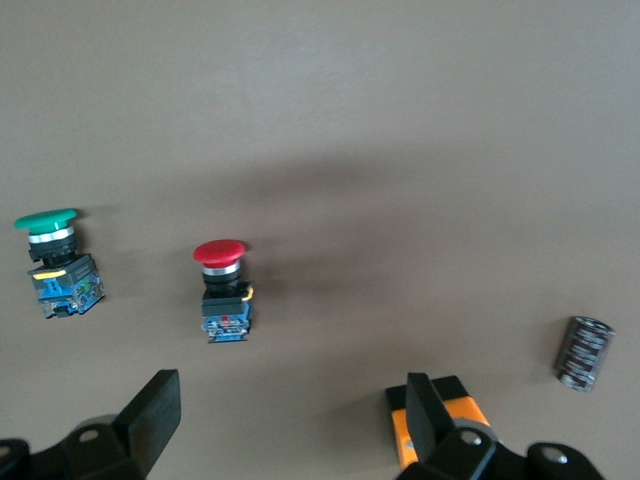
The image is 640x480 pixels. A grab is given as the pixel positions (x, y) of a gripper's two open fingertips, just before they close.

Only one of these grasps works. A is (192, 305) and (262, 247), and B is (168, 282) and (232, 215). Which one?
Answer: A

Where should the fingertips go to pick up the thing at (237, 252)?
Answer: [[194, 289], [266, 284]]

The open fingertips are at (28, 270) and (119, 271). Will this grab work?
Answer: Yes

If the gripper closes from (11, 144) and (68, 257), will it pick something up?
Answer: No

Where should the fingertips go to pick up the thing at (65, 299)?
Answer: [[53, 202], [96, 308]]

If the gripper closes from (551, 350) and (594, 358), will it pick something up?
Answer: Yes

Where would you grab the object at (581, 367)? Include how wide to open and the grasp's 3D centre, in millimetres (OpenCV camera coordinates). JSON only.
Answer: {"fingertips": [[557, 388], [613, 314]], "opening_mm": 88, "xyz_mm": [245, 104, 359]}

